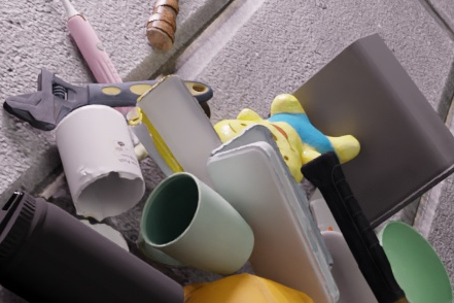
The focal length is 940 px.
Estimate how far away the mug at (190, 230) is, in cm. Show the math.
Edge pixels: (139, 235), (254, 235)
Actual size across the line of sight: about 12.2 cm
Size in pixels = 254 - 139 = 115 px
Distance = focal length * actual size / size in pixels = 940 * 12.2 / 115 = 99.7 cm
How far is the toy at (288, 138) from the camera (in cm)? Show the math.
Edge pixels: (214, 126), (360, 149)
Actual size across the line of sight: about 19.2 cm
Size in pixels = sqrt((360 - 214)^2 + (149 - 126)^2) = 148 px
Distance = focal length * actual size / size in pixels = 940 * 19.2 / 148 = 121.9 cm
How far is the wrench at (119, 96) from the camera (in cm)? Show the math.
Edge pixels: (12, 96), (208, 112)
Actual size across the line of sight: about 22.2 cm
Size in pixels = sqrt((208 - 12)^2 + (112 - 96)^2) = 197 px
Distance = focal length * actual size / size in pixels = 940 * 22.2 / 197 = 105.9 cm
